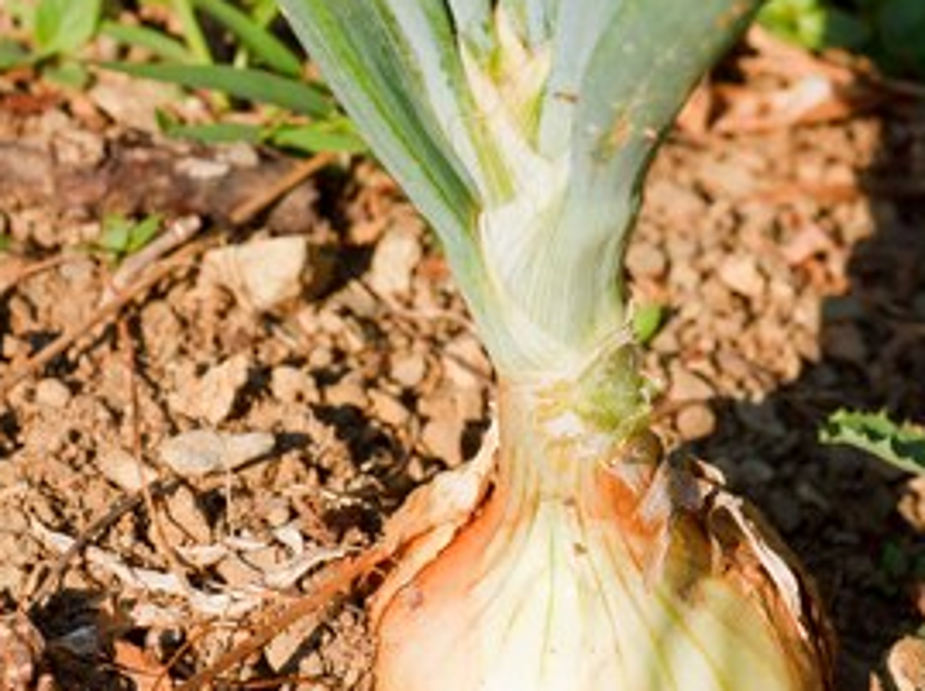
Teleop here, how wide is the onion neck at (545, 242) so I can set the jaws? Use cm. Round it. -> 3 cm
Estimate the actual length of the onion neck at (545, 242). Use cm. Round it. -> 7 cm
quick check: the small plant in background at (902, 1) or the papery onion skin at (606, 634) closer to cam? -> the papery onion skin
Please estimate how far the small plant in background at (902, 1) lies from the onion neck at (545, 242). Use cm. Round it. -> 20 cm
